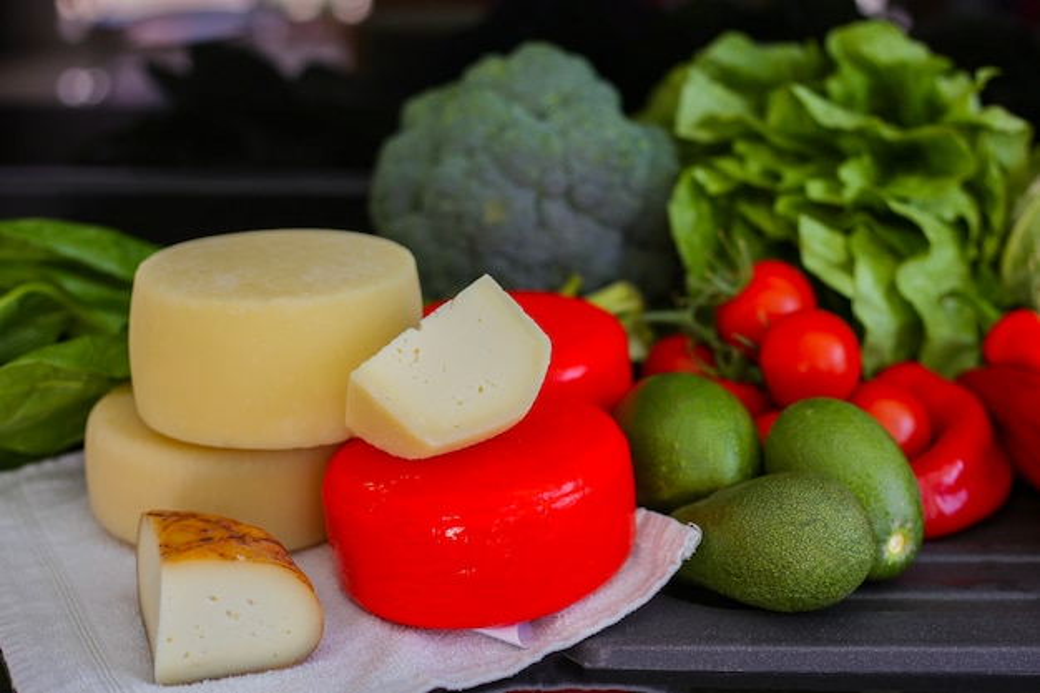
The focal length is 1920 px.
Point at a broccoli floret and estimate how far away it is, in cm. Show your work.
Position in the image: (527, 178)
Endpoints: (377, 158), (667, 201)
Apparent span = √((667 - 377)² + (201 - 158)²) = 293 px
Physical span ≈ 17.8 cm
Depth = focal length × physical span / apparent span = 1920 × 17.8 / 293 = 116.6 cm
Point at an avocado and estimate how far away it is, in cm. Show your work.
Position in the image: (780, 542)
Endpoints: (672, 516), (873, 542)
Apparent span = √((873 - 672)² + (542 - 516)²) = 203 px
Physical span ≈ 9.1 cm
Depth = focal length × physical span / apparent span = 1920 × 9.1 / 203 = 86.1 cm
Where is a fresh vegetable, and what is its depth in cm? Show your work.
Position in the image: (851, 180)
Endpoints: (675, 70), (1007, 289)
Apparent span = √((1007 - 675)² + (289 - 70)²) = 398 px
Physical span ≈ 23.4 cm
Depth = focal length × physical span / apparent span = 1920 × 23.4 / 398 = 112.9 cm
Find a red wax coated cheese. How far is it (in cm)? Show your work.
Position in the image: (485, 520)
Endpoints: (336, 554), (632, 487)
Apparent span = √((632 - 336)² + (554 - 487)²) = 303 px
Physical span ≈ 13.3 cm
Depth = focal length × physical span / apparent span = 1920 × 13.3 / 303 = 84.3 cm
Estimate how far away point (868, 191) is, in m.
1.096
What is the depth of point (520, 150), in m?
1.149
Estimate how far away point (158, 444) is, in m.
0.911
